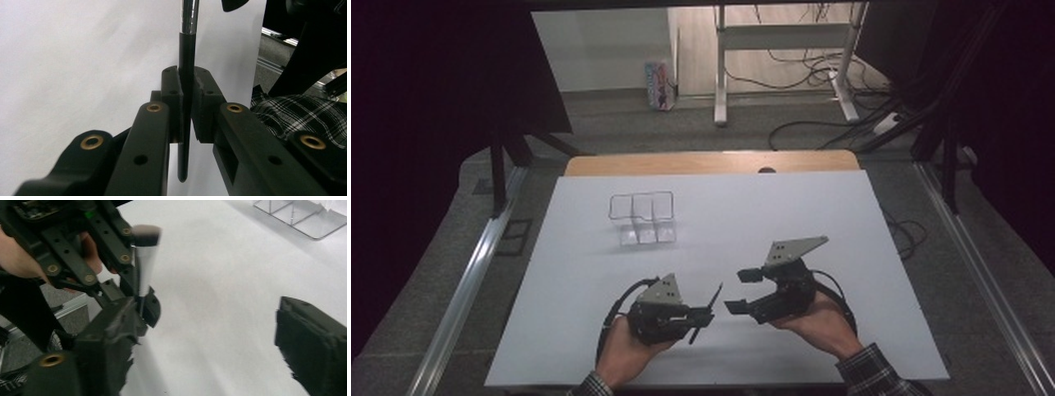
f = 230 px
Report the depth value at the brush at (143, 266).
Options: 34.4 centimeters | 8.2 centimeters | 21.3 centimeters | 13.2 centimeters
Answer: 13.2 centimeters
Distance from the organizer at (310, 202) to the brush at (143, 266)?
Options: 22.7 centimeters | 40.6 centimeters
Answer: 22.7 centimeters
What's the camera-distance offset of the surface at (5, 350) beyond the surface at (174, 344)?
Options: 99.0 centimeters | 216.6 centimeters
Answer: 99.0 centimeters
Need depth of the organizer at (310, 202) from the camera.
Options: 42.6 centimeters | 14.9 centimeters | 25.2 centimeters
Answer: 25.2 centimeters
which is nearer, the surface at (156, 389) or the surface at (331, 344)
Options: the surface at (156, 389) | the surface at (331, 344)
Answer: the surface at (331, 344)
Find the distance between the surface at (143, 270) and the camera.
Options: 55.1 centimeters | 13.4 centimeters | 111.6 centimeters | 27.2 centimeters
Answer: 13.4 centimeters
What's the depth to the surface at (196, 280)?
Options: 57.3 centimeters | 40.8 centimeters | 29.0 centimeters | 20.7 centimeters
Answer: 29.0 centimeters
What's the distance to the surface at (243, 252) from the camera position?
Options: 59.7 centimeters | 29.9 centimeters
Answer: 29.9 centimeters
